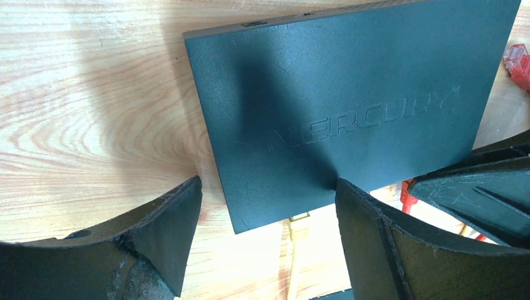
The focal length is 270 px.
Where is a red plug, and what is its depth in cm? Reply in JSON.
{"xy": [515, 54], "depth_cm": 17.8}
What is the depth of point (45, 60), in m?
0.10
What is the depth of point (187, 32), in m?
0.11
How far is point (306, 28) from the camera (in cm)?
10.3
